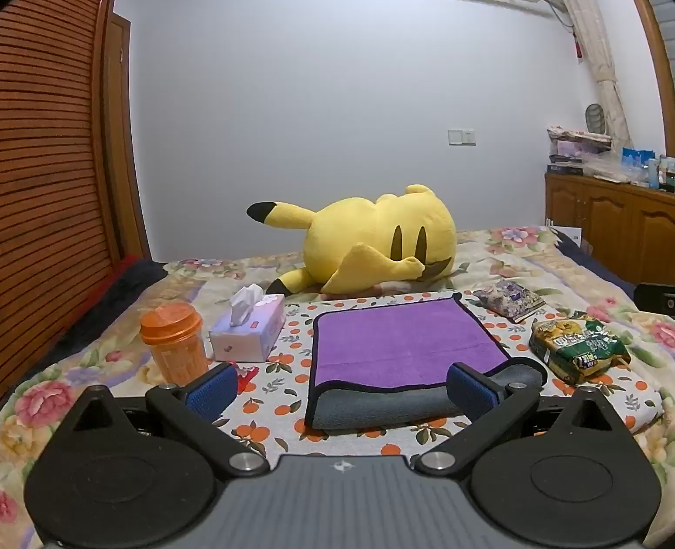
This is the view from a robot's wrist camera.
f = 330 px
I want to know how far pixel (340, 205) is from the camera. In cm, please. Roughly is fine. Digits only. 78
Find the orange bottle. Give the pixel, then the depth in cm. (173, 342), 33 cm
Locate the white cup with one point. No white cup in view
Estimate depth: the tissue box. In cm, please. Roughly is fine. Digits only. 47
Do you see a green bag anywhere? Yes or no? Yes
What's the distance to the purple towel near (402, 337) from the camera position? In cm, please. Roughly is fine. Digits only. 51
